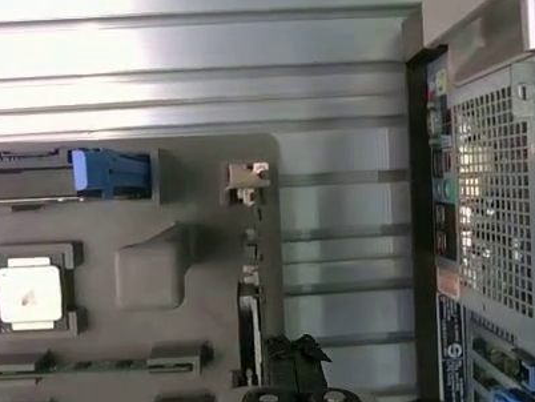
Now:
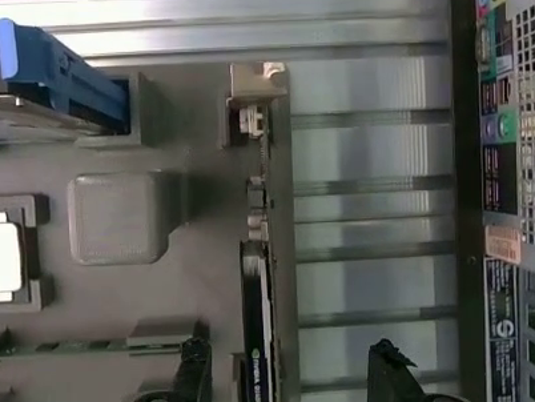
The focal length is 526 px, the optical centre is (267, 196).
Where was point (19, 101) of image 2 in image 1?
[82, 199]
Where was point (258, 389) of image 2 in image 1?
hidden
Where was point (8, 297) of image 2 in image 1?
[51, 325]
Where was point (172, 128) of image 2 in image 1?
[182, 187]
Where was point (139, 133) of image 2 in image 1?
[158, 197]
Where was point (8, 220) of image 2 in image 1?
[51, 263]
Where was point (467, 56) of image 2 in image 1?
[422, 129]
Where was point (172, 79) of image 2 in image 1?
[183, 148]
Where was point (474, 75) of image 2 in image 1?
[427, 145]
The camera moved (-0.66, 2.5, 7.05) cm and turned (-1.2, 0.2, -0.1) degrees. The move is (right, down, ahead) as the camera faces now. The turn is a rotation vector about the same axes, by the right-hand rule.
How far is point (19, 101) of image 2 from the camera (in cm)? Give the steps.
Same point in image 1: (82, 199)
Lens distortion: small
Without the rotation = (82, 199) rotated by (1.2, -0.2, 0.1) degrees = (80, 188)
Parallax in y = 188 - 101 = 87 px
Pixels from centre = 188 - 196 = -8 px
Depth = (focal length · move down - pixels from centre · move ahead) / parallax = (526 · 2.5 - (-8) · 7.05) / 87 = (1315 - (-56.4)) / 87 = 1371.4 / 87 = 15.8 cm
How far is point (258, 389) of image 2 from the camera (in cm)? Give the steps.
Same point in image 1: hidden, so can't triangulate
Estimated depth ≈ 23.4 cm
